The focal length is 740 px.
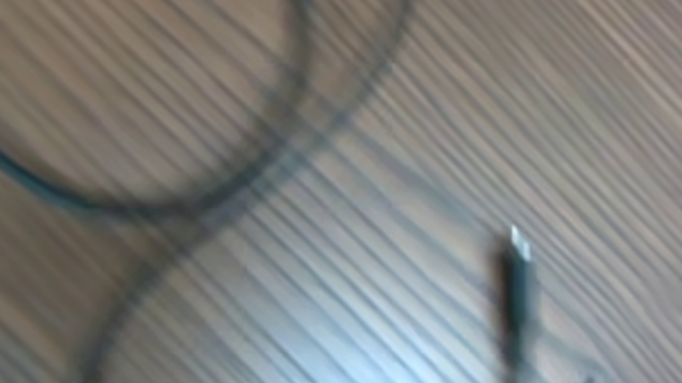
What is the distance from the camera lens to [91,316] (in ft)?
0.68

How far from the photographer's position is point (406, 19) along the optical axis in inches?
9.61

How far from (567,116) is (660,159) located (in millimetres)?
37

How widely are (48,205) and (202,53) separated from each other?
65 millimetres

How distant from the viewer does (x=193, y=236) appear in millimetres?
218

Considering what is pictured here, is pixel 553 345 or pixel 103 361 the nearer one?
pixel 103 361

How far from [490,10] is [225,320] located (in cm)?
13.4

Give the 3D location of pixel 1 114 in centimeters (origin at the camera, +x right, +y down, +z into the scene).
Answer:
(-9.9, -2.3, 20.5)

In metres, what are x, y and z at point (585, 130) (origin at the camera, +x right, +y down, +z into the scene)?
(0.081, -0.021, 0.258)

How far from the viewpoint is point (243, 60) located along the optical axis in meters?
0.23

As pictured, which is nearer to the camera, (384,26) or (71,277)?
(71,277)

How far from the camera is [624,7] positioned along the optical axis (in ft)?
0.88

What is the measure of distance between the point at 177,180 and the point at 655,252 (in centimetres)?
16.2

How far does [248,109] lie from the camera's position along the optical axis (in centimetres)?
22.6

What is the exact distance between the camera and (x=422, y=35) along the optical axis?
0.804 feet

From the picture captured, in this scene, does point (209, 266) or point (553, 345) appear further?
point (553, 345)

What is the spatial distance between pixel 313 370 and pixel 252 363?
0.062 ft

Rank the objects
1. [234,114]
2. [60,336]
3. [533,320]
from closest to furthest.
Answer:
[60,336] → [234,114] → [533,320]

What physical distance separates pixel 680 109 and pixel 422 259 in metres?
0.11

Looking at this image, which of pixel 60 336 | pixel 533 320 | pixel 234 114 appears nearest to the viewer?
pixel 60 336

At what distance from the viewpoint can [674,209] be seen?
0.27 meters

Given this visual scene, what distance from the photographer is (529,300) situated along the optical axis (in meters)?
0.25

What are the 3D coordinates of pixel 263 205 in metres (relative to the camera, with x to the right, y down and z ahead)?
(-0.024, 0.004, 0.225)
